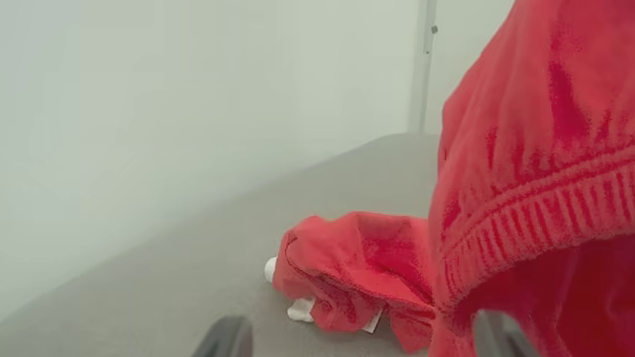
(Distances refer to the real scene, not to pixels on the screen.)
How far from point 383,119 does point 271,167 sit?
1.863 ft

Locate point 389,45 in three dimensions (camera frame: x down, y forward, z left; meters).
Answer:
(-0.347, 1.554, -0.197)

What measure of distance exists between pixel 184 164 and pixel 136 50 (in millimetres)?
189

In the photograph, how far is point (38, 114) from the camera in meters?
0.686

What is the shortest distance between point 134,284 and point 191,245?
0.100m

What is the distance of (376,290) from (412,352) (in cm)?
6.7

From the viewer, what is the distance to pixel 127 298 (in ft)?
1.702

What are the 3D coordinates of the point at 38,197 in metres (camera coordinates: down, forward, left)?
(0.024, 0.703, 0.329)

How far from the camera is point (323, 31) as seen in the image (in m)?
1.230

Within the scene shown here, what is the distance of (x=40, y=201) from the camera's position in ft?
2.317

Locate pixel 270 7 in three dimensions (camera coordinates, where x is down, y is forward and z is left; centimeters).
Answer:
(-28.8, 103.9, 7.4)

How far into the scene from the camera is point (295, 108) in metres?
1.197

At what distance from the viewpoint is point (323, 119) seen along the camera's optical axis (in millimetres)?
1322

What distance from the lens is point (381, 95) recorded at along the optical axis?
1.573 metres

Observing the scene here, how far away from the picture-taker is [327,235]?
398 millimetres

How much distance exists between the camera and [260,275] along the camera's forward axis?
535 millimetres
